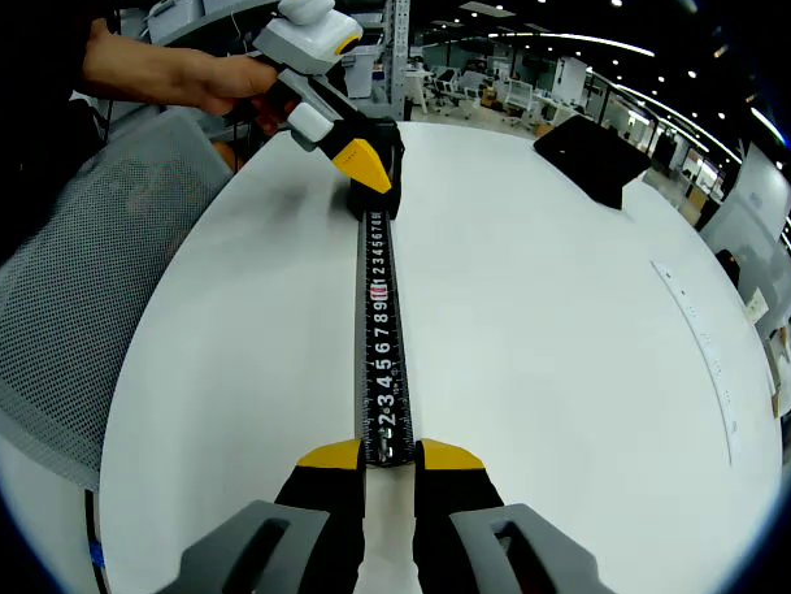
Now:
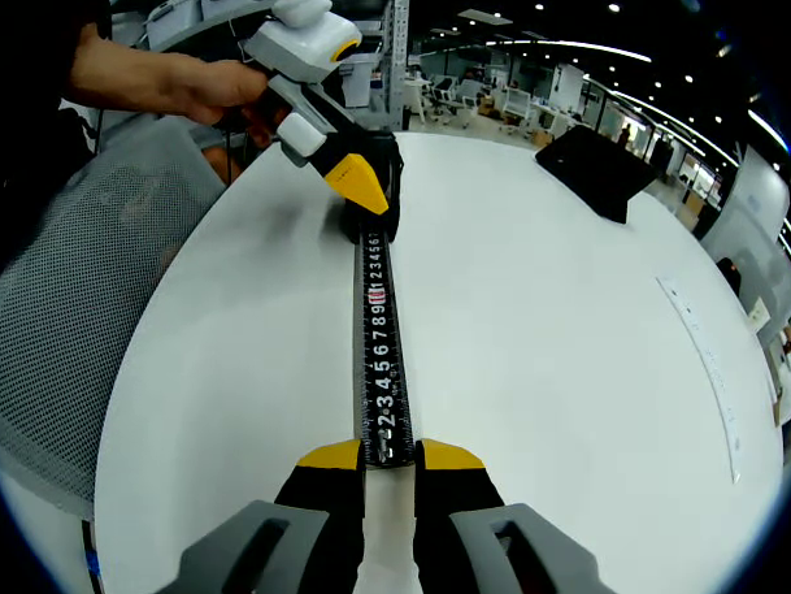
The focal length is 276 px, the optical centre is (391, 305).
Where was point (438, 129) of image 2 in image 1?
[440, 119]
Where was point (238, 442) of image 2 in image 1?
[247, 406]
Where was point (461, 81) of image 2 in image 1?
[463, 72]
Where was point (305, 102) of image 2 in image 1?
[313, 92]
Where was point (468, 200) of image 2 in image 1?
[467, 186]
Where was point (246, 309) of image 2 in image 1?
[256, 284]
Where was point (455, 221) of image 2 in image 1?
[454, 205]
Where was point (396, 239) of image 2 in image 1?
[397, 219]
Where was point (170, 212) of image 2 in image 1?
[179, 198]
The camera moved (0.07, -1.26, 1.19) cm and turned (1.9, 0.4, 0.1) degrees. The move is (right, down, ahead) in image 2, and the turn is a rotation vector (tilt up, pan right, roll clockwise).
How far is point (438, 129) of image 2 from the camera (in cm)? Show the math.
Same point in image 1: (440, 119)
Lens distortion: too large to triangulate
Estimated depth ~ 299.1 cm
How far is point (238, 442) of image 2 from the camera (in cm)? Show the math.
Same point in image 1: (247, 406)
Lens distortion: too large to triangulate
Estimated depth ~ 12.0 cm
